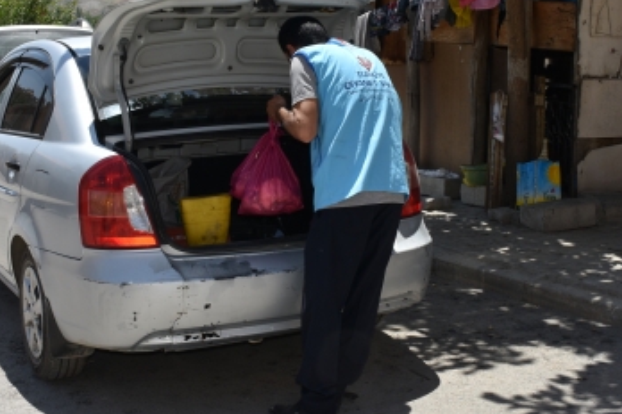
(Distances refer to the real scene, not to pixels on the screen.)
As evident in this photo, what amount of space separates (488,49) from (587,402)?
5.86 meters

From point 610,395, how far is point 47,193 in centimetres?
289

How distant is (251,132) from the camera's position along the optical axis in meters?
5.91

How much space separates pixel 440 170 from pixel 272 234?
5482mm

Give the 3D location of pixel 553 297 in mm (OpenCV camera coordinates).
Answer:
(1543, 575, 6806)

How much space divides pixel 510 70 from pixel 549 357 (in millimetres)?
3945

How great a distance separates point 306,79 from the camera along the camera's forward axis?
15.4ft

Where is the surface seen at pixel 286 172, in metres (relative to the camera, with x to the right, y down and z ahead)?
(-0.12, -0.17, 5.24)

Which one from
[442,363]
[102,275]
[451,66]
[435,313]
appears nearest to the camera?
[102,275]

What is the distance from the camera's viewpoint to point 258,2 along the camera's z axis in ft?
17.3

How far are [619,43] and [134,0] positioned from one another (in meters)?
5.46

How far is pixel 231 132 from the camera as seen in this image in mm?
5818

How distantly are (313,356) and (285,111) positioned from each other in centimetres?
109

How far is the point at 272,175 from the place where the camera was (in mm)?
5211

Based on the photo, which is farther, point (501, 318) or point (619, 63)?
point (619, 63)

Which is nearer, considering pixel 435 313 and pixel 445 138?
pixel 435 313

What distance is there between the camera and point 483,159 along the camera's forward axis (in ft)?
34.7

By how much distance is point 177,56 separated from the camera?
5.76 metres

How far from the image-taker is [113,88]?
5425mm

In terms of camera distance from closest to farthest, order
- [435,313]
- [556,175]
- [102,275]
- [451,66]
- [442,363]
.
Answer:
[102,275] → [442,363] → [435,313] → [556,175] → [451,66]

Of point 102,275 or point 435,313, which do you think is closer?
point 102,275

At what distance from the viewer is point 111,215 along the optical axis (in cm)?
478

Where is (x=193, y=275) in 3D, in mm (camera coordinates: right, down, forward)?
(-518, 304, 4761)
